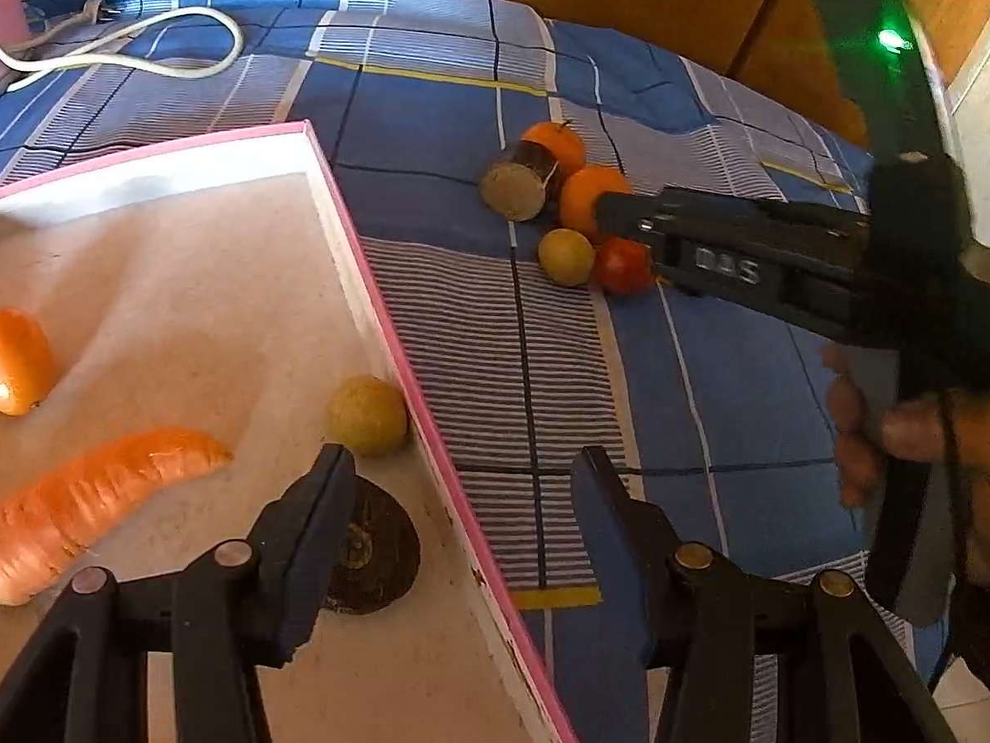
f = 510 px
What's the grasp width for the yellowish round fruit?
I'd estimate 2.6 centimeters.
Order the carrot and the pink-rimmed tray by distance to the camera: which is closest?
The closer one is the carrot.
